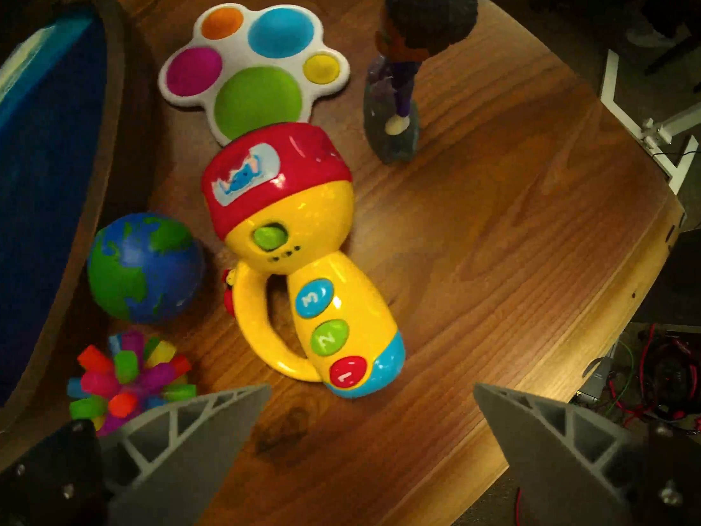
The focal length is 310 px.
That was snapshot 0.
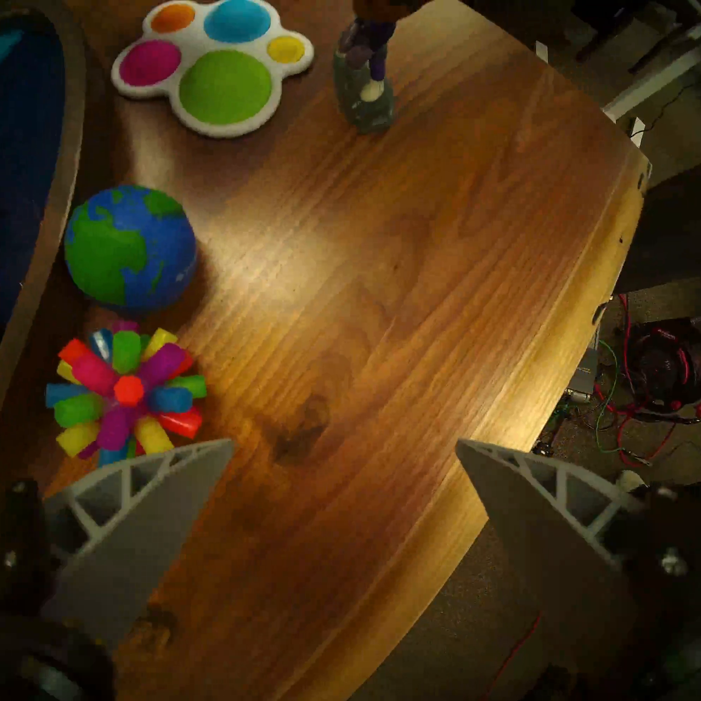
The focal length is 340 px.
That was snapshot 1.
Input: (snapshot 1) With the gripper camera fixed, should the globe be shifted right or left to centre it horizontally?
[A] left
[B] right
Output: [B] right
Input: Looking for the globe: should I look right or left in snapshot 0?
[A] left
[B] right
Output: [A] left
